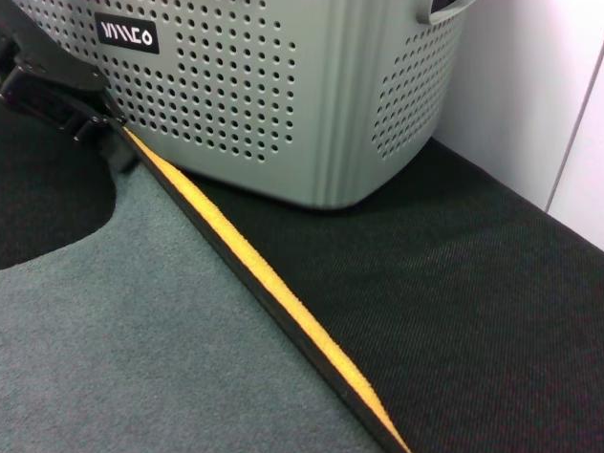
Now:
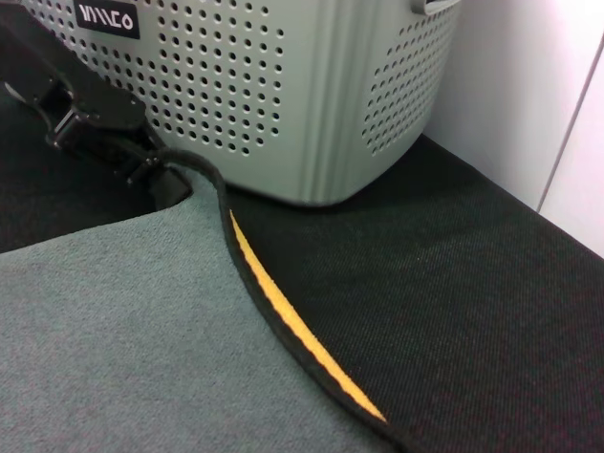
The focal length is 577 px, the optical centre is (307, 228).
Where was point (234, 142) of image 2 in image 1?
[250, 150]
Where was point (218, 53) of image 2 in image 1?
[233, 65]
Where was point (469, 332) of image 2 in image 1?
[479, 326]
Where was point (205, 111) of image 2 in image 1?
[222, 120]
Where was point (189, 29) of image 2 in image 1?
[206, 43]
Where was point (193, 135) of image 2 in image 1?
[211, 143]
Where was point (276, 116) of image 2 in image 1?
[290, 124]
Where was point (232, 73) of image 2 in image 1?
[247, 84]
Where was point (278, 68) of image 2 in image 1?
[291, 79]
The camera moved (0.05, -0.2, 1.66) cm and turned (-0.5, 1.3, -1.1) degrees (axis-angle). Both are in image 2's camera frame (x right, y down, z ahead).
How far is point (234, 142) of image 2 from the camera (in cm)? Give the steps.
Match in image 1: (250, 150)
Lens distortion: small
Corrected for the turn = (250, 150) rotated by (0.5, -1.3, 1.1) degrees = (238, 143)
Parallax in x = 238 - 234 = 4 px, too small to triangulate
Depth by eye ≈ 39.2 cm
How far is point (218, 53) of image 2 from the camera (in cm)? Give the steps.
Match in image 1: (233, 65)
Lens distortion: small
Corrected for the turn = (233, 65) rotated by (0.5, -1.3, 1.1) degrees = (223, 58)
Parallax in x = 223 - 218 = 5 px, too small to triangulate
Depth by eye ≈ 36.5 cm
